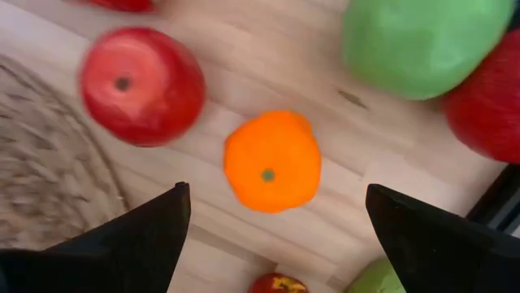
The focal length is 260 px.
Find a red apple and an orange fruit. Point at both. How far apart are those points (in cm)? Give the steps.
Red apple: at (143, 85), depth ≈ 15.1 cm
Orange fruit: at (272, 161), depth ≈ 16.5 cm
Difference across the image ≈ 8.7 cm
Depth difference = 16.5 − 15.1 = 1.4 cm
Distance = √(difference across the image² + depth difference²) = √(8.7² + 1.4²) = 8.8 cm
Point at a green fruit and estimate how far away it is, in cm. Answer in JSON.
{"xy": [426, 41], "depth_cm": 12.4}
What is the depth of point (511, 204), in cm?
19.9
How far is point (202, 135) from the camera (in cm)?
22.5
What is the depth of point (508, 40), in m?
0.143
